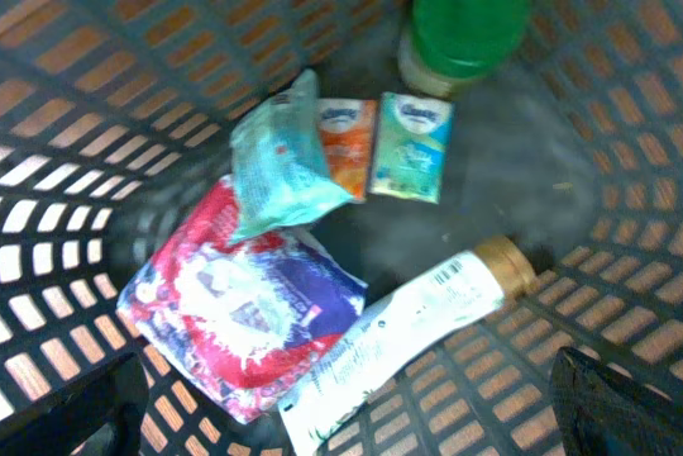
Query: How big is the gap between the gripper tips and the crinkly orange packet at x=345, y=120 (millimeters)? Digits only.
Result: 233
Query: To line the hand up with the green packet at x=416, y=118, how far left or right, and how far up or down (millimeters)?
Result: right 47; up 14
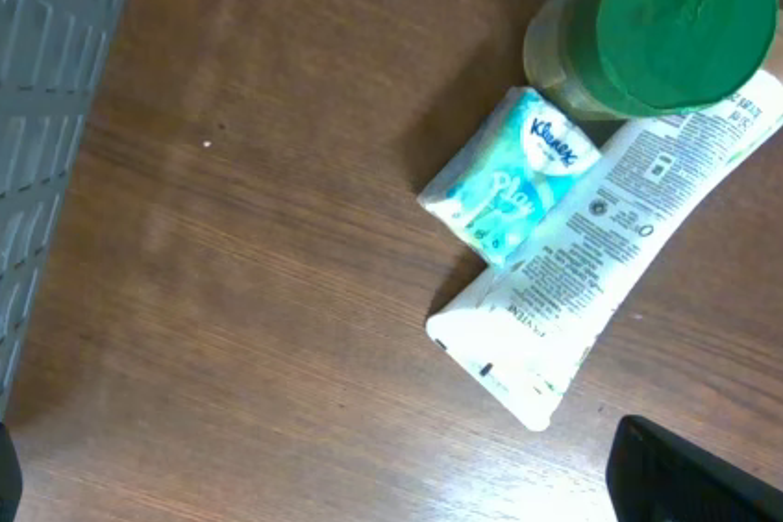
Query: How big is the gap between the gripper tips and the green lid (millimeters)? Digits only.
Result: 211
